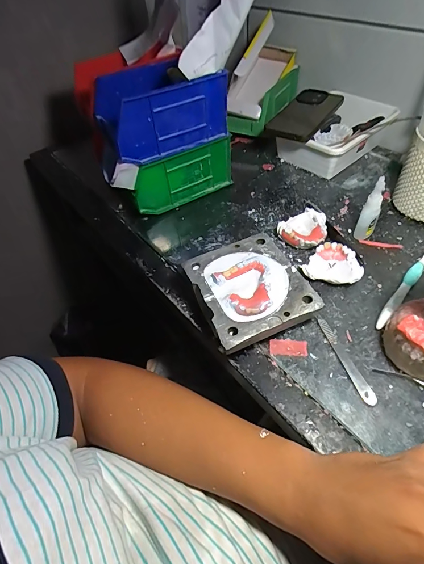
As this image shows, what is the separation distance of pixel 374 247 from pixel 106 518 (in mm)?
415

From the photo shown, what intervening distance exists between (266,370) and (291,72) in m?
0.573

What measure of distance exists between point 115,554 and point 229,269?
26.9 cm

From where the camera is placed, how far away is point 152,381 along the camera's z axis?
1.085 feet

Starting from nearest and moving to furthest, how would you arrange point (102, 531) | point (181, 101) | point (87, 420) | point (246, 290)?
point (102, 531), point (87, 420), point (246, 290), point (181, 101)

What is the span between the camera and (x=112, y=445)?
302 mm

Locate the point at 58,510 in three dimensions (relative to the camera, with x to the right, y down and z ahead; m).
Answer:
(-0.094, 0.140, 0.198)

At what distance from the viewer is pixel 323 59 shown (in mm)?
591

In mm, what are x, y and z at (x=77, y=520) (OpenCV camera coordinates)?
(-85, 150, 204)

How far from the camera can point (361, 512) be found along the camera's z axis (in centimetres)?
21.8

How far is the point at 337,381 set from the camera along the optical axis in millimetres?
326

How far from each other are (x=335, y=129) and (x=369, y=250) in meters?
0.286

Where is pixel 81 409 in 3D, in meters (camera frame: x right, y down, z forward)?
(-0.126, 0.124, 0.314)

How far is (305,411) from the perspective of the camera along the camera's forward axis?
31.2 cm

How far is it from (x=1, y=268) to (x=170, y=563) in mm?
880

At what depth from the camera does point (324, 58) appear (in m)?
0.589

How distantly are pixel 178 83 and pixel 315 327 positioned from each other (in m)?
0.332

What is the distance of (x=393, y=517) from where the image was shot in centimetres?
20.5

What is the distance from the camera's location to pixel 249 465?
0.865 feet

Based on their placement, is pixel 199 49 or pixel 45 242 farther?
pixel 45 242

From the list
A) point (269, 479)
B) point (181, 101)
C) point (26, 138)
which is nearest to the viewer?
point (269, 479)

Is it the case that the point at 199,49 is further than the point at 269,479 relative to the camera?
Yes

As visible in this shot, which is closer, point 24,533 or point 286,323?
point 24,533
